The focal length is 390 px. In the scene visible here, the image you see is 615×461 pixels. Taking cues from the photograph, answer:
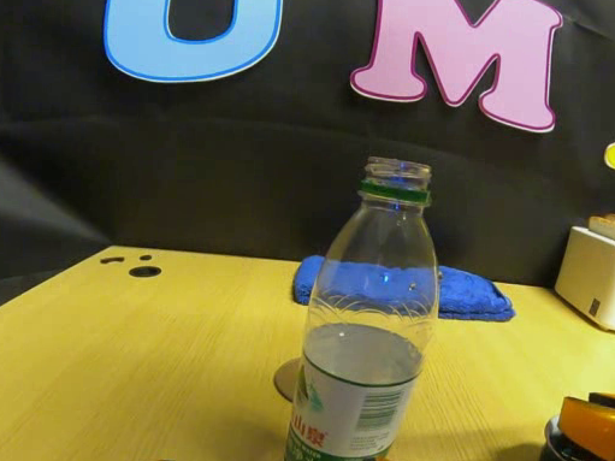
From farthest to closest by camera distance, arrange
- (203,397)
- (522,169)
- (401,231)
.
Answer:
(522,169) → (203,397) → (401,231)

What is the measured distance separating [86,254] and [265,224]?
0.353 meters

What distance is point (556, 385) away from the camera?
348 mm

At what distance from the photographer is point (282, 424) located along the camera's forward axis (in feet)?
0.880

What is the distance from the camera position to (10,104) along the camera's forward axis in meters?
0.529

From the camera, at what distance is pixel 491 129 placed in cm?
57.6

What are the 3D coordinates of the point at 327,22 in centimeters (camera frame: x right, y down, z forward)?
(3.9, -37.1, 51.8)

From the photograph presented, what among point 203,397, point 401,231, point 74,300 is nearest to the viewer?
point 401,231

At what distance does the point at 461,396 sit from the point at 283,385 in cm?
17.9

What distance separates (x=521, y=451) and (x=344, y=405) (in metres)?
0.228

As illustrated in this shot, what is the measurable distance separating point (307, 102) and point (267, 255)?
11.82 inches

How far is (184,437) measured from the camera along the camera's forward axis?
0.236 meters

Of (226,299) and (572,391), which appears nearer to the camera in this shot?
(572,391)

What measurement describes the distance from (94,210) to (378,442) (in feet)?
2.129

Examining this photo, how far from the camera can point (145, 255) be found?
2.047ft

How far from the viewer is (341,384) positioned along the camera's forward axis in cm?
15.3

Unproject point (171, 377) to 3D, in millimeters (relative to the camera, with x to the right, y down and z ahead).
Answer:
(-125, 150, 312)

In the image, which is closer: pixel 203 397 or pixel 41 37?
pixel 203 397

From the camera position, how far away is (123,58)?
1.713 ft

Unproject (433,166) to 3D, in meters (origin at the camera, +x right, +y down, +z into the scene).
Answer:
(0.207, -0.124, 0.605)

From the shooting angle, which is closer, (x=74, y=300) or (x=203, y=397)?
(x=203, y=397)

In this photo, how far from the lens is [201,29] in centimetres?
51.4

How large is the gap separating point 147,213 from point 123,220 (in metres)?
0.052
